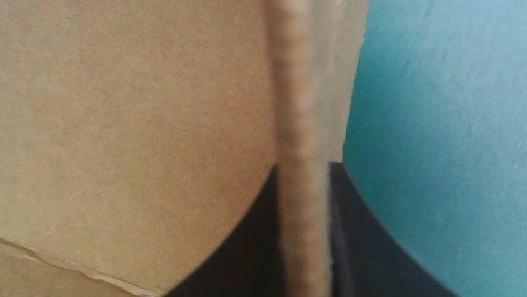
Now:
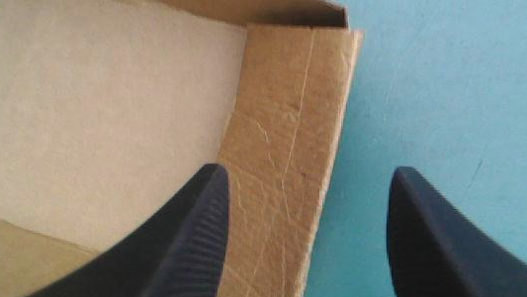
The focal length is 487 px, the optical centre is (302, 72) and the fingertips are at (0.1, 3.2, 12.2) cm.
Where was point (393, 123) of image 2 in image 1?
[526, 173]
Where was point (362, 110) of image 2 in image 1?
[488, 154]
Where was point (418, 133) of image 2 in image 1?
out of view
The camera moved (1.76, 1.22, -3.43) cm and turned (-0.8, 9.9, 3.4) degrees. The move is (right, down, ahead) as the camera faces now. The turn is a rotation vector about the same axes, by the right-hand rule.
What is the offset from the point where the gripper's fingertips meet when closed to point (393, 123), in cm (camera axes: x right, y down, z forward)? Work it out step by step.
In image 1: (526, 173)
Lens distortion: small
Without the rotation = (526, 173) rotated by (0.8, -9.9, -3.4) degrees = (435, 150)
Disparity in x = 435 − 393 = 42 px
Pixels from centre = 435 − 302 = 133 px
Depth = (focal length × move right − pixels from centre × move ahead) ÷ disparity = (487 × 1.76 − 133 × (-3.43)) ÷ 42 = (857.12 − (-456.19)) ÷ 42 = 1313.31 ÷ 42 = 31.3 cm
Right of the camera = (x − centre x) × depth ÷ focal length = (393 − 302) × 31.3 ÷ 487 = 5.8 cm
Down from the camera = (y − centre y) × depth ÷ focal length = (123 − 72) × 31.3 ÷ 487 = 3.3 cm
From the fingertips = (right, down, depth) − fingertips = (5.8, 3.3, 31.3) − (0.1, 3.2, 12.2) = (5.7, 0.1, 19.1) cm
Would the fingertips close on that exact spot? no
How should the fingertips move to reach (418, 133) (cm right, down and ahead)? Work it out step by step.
In image 1: out of view, so can't triangulate
Estimated depth ≈ 32.0 cm
Right of the camera = (x − centre x) × depth ÷ focal length = (418 − 302) × 32.0 ÷ 487 = 7.6 cm
Down from the camera = (y − centre y) × depth ÷ focal length = (133 − 72) × 32.0 ÷ 487 = 4.0 cm
From the fingertips = (right, down, depth) − fingertips = (7.6, 4.0, 32.0) − (0.1, 3.2, 12.2) = (7.5, 0.8, 19.8) cm
Would the fingertips close on that exact spot? no
